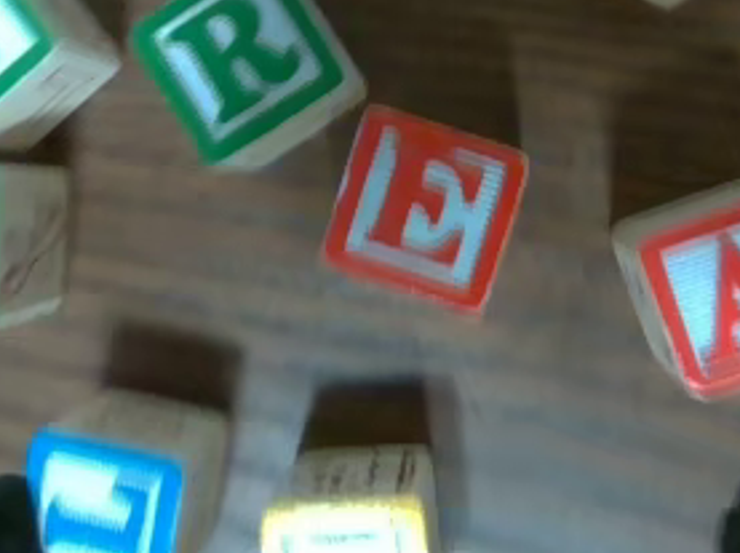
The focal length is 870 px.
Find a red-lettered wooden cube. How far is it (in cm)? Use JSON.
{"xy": [431, 193], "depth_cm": 15.0}
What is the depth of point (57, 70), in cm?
16.4
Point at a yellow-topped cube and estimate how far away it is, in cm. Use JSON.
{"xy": [348, 527], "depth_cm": 15.4}
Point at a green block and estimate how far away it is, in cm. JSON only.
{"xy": [241, 49], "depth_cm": 15.2}
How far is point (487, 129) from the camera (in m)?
0.178
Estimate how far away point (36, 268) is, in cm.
17.6
